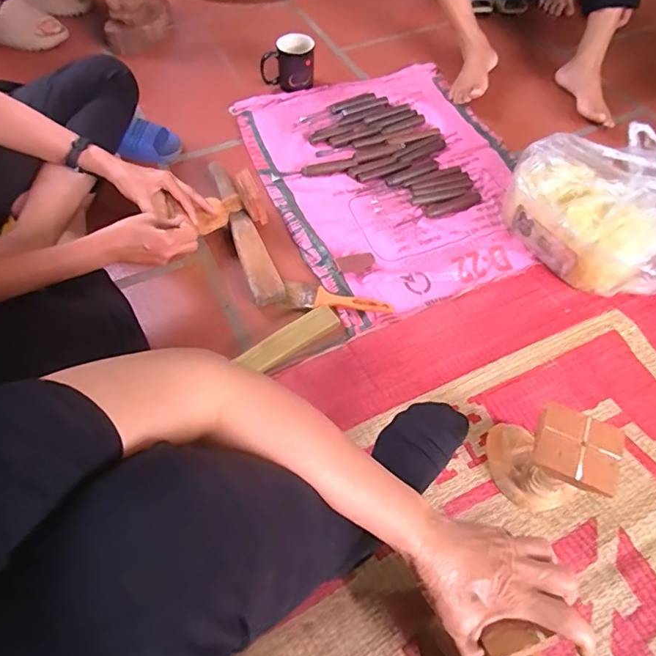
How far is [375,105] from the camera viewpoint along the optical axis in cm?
102.8

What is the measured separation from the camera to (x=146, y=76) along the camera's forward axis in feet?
3.580

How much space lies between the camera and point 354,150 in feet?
3.137

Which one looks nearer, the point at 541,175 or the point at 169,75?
the point at 541,175

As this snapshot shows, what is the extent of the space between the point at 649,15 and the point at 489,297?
3.473 ft

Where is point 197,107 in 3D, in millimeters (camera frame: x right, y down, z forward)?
(-302, -512, 1111)

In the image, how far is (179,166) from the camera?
0.928 m

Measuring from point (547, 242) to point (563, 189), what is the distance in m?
0.087

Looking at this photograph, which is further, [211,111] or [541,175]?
[211,111]

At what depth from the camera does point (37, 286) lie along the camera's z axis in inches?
24.88

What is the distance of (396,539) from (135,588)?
0.228 m

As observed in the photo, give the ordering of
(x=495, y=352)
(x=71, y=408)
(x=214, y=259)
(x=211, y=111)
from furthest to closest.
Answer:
1. (x=211, y=111)
2. (x=214, y=259)
3. (x=495, y=352)
4. (x=71, y=408)

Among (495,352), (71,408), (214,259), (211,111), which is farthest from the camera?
(211,111)

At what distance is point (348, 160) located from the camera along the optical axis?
941 mm

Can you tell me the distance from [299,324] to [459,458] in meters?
0.287

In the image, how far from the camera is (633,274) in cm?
73.4

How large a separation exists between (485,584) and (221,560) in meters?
0.244

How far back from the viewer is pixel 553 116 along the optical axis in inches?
40.13

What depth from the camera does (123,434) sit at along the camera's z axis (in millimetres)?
253

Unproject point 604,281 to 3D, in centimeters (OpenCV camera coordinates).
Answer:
(42.2, -7.2, 75.4)

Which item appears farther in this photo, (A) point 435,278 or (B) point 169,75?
(B) point 169,75

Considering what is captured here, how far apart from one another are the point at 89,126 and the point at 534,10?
1.144 meters

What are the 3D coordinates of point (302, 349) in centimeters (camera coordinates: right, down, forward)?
(-3.8, 2.9, 73.3)
